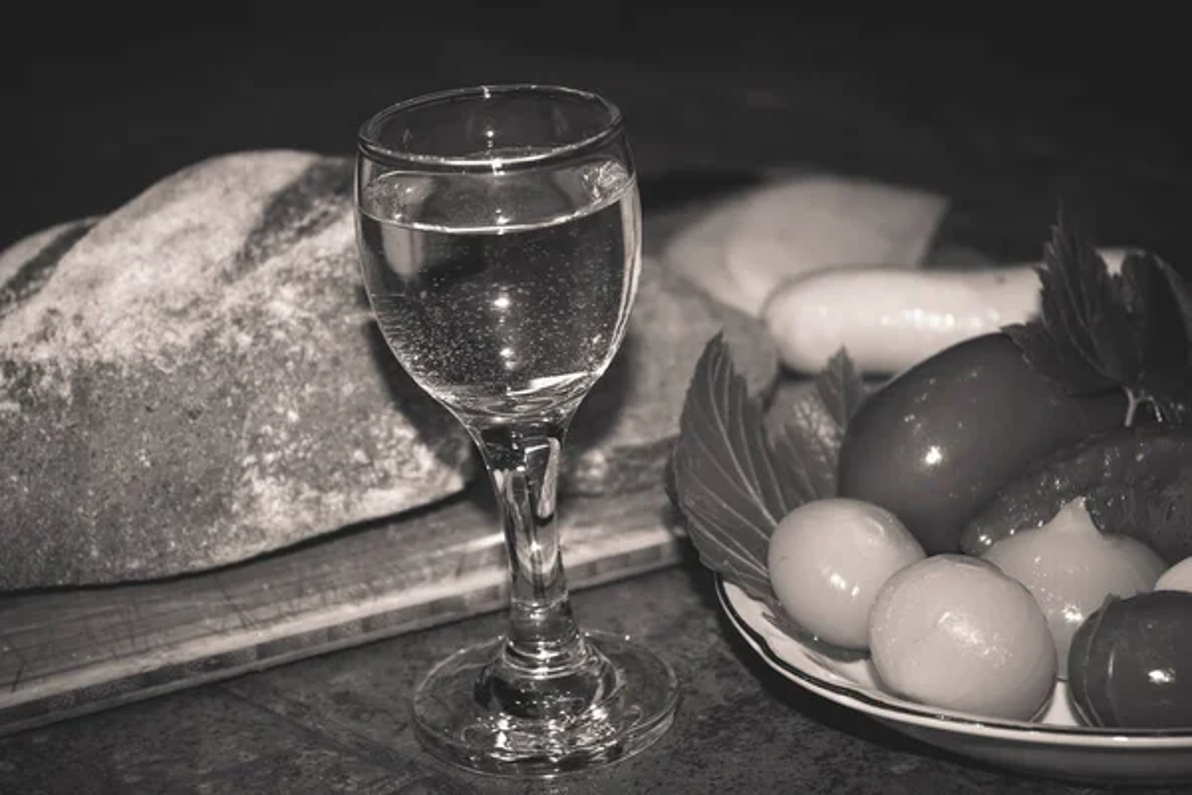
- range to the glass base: 52.5 centimetres
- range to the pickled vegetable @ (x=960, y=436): 53.8 centimetres
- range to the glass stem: 52.4 centimetres
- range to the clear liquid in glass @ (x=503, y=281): 48.3 centimetres
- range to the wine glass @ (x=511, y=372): 49.1 centimetres
